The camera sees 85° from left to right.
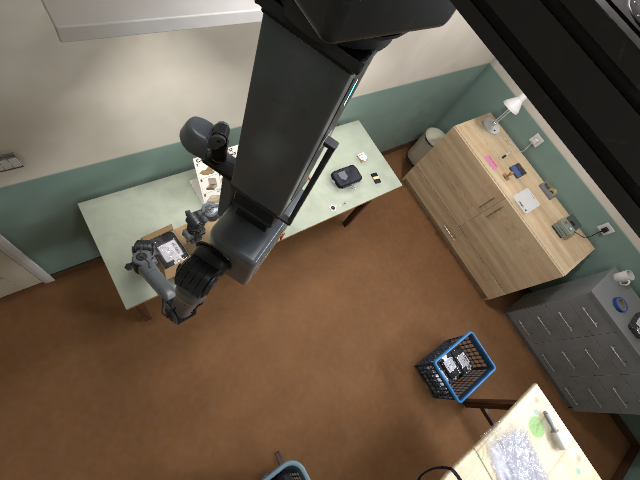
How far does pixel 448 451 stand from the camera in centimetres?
260.5

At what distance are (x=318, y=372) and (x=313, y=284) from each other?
0.66 m

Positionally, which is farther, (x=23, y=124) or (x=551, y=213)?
(x=551, y=213)

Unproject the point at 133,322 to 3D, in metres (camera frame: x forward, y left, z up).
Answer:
(2.261, 1.212, -0.536)

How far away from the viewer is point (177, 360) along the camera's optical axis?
225.9cm

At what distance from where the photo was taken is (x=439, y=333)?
2969 millimetres

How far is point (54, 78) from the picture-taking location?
1097 mm

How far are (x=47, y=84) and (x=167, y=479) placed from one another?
208.7 centimetres

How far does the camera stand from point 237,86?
61.53 inches

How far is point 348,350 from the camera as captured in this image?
8.706 ft

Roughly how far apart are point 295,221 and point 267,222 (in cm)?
104.9

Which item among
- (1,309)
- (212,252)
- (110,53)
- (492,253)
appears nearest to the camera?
(212,252)

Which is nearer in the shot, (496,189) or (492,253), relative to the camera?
(496,189)

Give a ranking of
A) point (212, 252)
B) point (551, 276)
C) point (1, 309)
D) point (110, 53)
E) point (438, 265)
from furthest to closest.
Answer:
point (438, 265)
point (551, 276)
point (1, 309)
point (110, 53)
point (212, 252)

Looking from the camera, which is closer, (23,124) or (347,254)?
(23,124)

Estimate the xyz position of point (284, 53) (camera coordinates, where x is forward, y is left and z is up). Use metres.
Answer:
(0.516, 0.053, 0.276)

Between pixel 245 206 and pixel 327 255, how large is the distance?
6.499ft

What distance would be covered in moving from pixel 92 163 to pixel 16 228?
0.52 metres

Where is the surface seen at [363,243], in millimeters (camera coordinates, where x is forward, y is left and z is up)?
(3069, -384, -31)

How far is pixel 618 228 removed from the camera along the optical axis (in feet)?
8.55

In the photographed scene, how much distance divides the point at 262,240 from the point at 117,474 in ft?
6.13

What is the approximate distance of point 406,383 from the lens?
2.70 m

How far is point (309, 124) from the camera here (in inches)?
23.61
